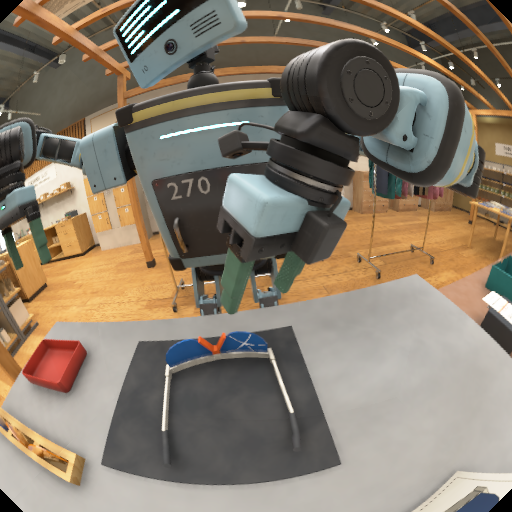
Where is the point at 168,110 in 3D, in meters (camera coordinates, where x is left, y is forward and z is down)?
(0.159, 0.291, -0.265)

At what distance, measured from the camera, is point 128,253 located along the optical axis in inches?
131.06

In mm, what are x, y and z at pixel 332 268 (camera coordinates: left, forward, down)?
(-843, 2190, 138)

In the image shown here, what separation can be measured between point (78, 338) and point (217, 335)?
0.30m

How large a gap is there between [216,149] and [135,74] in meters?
0.33

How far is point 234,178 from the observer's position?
13.5 centimetres

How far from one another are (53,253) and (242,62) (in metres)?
6.29

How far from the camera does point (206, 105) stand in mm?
298

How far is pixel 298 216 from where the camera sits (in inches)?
5.52

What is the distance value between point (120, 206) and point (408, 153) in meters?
4.40

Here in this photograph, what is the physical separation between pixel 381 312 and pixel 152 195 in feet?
1.69

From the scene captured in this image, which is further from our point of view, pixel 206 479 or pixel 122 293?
pixel 122 293

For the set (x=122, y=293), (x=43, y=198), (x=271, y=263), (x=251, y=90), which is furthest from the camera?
(x=43, y=198)

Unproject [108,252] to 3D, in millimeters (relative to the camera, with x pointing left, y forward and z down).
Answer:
(3038, 3549, -72)

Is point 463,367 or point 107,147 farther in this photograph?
point 107,147

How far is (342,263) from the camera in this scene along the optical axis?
2265mm

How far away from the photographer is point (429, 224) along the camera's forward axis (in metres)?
3.27

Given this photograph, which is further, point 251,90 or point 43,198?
point 43,198

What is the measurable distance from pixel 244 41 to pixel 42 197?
18.439 ft

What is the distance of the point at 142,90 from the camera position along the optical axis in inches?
67.78

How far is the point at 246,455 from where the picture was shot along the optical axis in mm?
139

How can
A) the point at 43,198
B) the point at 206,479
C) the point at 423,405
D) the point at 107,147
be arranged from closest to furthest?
the point at 206,479
the point at 423,405
the point at 107,147
the point at 43,198

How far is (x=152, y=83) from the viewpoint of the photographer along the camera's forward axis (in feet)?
1.08
